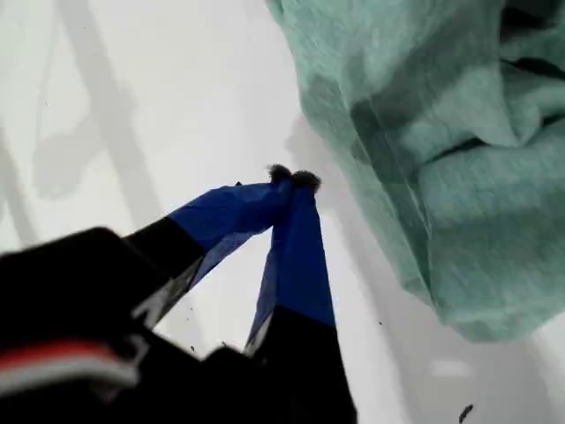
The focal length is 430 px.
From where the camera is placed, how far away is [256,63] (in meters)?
0.21

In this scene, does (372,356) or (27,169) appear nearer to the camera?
(372,356)

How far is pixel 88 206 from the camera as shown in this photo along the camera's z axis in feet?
1.02

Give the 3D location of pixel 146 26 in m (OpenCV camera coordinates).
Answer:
(-0.075, -0.104, 0.244)

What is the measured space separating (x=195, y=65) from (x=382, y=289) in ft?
0.50

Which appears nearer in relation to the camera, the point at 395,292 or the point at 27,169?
the point at 395,292

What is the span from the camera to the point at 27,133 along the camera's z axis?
1.077 feet

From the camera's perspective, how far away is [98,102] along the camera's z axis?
0.28 meters

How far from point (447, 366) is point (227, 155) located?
0.508 ft

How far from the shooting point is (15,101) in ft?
1.08

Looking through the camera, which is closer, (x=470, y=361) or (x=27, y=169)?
(x=470, y=361)

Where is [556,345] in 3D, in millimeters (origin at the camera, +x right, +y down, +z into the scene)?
(115, 56, 182)

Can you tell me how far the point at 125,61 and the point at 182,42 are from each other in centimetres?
4.7

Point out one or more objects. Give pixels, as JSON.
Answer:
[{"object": "tshirt", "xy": [440, 176]}]

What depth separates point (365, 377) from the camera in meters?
0.24

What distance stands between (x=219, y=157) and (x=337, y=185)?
2.83 inches

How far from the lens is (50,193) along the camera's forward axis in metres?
0.33

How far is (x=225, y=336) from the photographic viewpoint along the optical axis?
0.924 feet
